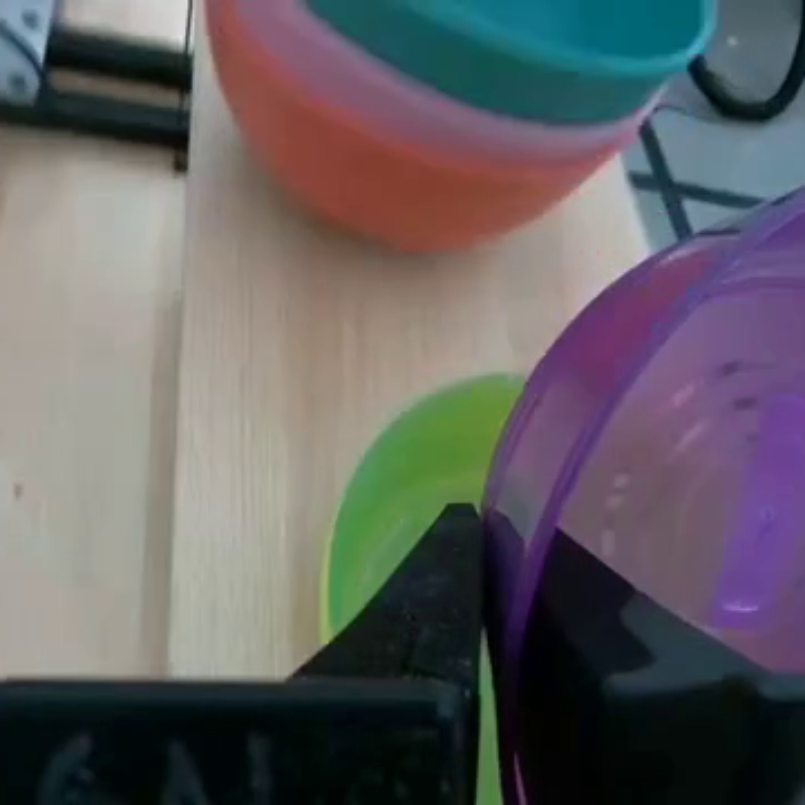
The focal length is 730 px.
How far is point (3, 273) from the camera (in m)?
0.359
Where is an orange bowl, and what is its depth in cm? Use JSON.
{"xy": [412, 197], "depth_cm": 21.7}
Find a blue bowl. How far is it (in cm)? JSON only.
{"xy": [542, 59], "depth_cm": 16.9}
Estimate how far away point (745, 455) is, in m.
0.129
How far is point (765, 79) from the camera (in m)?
2.401
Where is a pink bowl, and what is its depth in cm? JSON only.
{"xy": [347, 79], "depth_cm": 18.9}
